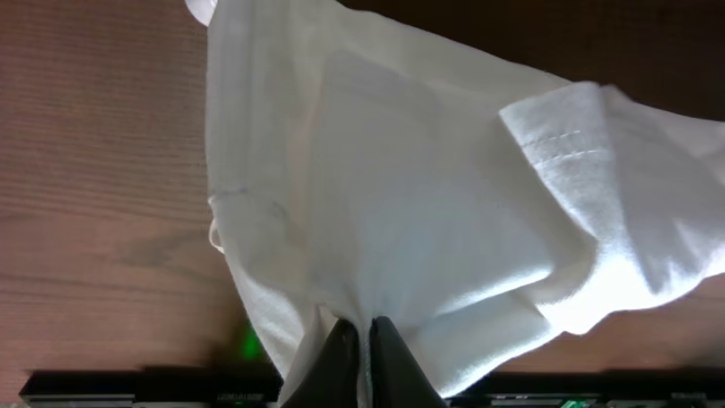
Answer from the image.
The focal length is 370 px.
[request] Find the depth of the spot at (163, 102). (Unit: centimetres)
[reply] 20.8 cm from the camera.
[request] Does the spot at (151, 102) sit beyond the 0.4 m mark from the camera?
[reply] nope
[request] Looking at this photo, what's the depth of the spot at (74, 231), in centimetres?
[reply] About 25.9 cm from the camera.
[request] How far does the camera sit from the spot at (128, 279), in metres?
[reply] About 0.291 m from the camera.
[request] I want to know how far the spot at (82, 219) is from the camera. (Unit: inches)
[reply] Roughly 10.0 in.
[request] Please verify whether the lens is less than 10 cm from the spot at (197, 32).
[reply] nope
